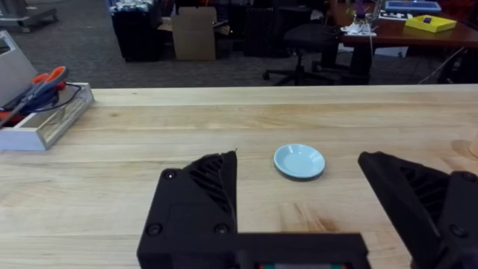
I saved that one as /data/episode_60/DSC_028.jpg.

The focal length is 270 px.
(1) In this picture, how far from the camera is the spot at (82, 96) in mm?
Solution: The depth of the spot at (82, 96) is 595mm.
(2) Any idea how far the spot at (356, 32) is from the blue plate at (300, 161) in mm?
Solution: Measured in 3D, the distance from the spot at (356, 32) to the blue plate at (300, 161) is 1184mm.
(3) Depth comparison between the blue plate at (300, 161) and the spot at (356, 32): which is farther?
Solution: Comparing the blue plate at (300, 161) with the spot at (356, 32), the object at greater depth is the spot at (356, 32).
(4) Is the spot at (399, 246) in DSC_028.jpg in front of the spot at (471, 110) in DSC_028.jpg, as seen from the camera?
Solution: Yes
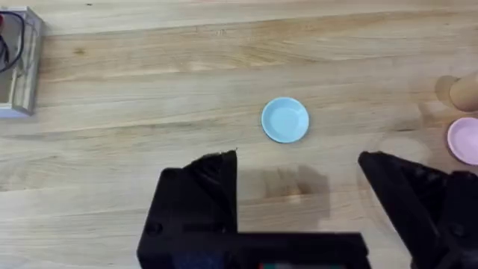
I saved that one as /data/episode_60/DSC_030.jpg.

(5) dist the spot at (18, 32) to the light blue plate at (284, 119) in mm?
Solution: A straight line from the spot at (18, 32) to the light blue plate at (284, 119) would be 479mm long.
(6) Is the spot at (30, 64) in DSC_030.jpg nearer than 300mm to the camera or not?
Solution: No
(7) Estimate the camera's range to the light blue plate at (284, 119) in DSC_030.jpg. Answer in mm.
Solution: In camera coordinates, the light blue plate at (284, 119) in DSC_030.jpg has a depth of 464mm.
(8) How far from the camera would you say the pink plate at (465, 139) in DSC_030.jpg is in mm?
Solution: The depth of the pink plate at (465, 139) in DSC_030.jpg is 455mm.
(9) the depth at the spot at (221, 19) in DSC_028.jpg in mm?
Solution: The estimated depth of the spot at (221, 19) in DSC_028.jpg from the camera is 3361mm.
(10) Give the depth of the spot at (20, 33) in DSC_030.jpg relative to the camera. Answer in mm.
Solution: The camera is separated from the spot at (20, 33) in DSC_030.jpg by 460mm.
